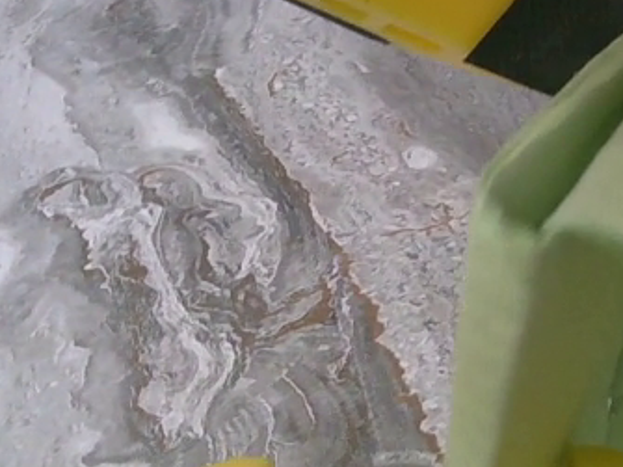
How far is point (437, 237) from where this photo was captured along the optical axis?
0.613 feet

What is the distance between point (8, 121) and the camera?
246 mm

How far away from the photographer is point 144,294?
0.185 metres

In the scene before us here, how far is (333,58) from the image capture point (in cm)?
25.5

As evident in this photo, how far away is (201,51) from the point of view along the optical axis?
10.54 inches

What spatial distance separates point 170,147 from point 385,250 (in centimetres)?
8.0

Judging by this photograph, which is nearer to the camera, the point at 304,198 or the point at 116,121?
the point at 304,198

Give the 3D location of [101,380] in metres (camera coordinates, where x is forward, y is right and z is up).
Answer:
(0.168, -0.045, -0.032)

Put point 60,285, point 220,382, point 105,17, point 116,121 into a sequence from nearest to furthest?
point 220,382 < point 60,285 < point 116,121 < point 105,17

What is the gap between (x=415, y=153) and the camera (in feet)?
0.697

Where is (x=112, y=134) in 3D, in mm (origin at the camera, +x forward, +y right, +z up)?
(236, -61, 31)

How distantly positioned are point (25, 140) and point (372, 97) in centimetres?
10.9

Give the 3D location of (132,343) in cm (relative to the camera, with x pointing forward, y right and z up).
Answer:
(17.5, -4.0, -2.5)

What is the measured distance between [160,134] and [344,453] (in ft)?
0.411

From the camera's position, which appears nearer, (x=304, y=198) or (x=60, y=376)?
(x=60, y=376)

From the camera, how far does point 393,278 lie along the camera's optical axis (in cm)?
17.9

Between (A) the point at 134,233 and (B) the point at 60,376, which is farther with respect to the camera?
(A) the point at 134,233

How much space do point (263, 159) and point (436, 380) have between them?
0.092m

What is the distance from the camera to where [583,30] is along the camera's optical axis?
100 millimetres

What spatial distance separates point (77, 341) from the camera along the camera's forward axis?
177mm

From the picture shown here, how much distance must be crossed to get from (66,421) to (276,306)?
0.051 metres

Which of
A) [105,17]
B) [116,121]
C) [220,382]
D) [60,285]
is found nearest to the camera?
[220,382]

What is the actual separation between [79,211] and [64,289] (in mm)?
29
